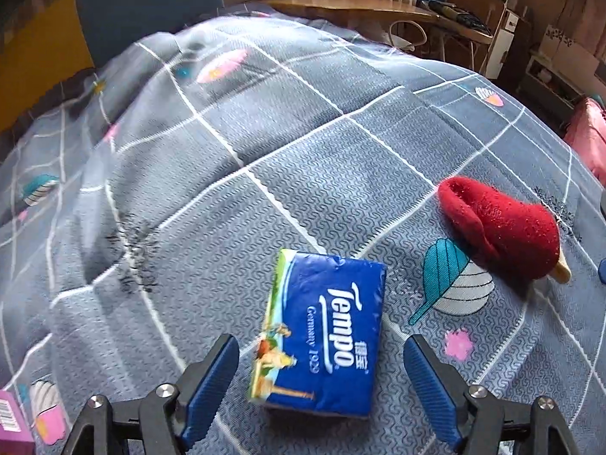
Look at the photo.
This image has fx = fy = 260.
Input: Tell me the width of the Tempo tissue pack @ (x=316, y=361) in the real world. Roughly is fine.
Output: 2 in
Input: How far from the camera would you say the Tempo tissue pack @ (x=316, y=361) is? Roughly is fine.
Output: 4 in
